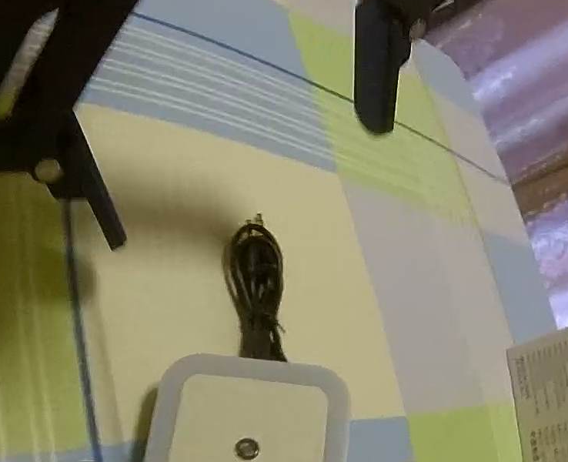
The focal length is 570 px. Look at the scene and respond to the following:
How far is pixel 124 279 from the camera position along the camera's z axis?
19.7 cm

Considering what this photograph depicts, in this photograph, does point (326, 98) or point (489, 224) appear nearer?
point (326, 98)

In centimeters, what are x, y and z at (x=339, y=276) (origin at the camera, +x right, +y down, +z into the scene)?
(2.7, 2.2, 28.3)

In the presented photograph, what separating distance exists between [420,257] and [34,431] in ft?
0.849

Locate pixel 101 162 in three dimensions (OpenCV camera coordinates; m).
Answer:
(-0.069, -0.028, 0.214)

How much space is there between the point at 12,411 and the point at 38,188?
0.262ft

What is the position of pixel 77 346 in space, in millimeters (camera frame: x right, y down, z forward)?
(-65, 35, 172)

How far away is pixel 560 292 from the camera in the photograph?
4.159 ft

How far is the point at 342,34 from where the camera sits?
0.430m

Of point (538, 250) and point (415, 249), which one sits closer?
point (415, 249)

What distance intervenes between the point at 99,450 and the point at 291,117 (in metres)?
0.214

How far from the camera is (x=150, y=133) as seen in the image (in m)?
0.239

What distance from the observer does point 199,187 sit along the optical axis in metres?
0.245

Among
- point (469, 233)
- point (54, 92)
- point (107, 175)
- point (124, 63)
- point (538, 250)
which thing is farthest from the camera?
point (538, 250)

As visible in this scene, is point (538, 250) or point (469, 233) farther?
point (538, 250)

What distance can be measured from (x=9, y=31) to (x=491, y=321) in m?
0.356

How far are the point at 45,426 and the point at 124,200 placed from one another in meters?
0.092

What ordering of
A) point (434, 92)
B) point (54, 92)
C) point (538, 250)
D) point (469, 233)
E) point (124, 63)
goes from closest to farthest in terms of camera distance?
point (54, 92) < point (124, 63) < point (469, 233) < point (434, 92) < point (538, 250)

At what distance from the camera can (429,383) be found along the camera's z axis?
29.7 cm

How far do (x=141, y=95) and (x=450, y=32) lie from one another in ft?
4.693

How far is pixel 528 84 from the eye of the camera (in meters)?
1.319

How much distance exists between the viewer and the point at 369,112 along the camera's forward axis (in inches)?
8.43

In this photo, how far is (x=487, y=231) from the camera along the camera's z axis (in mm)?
452
